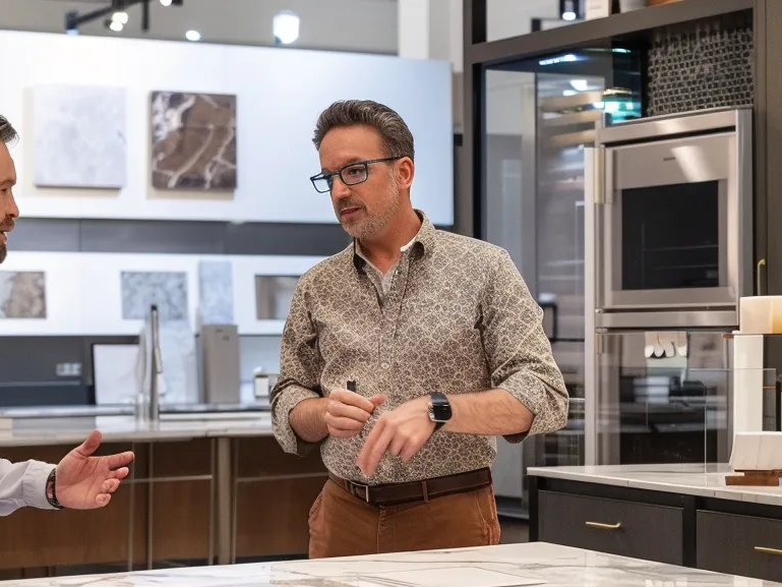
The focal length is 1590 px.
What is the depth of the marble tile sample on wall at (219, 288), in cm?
704.7
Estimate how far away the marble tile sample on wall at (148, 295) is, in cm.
691.0
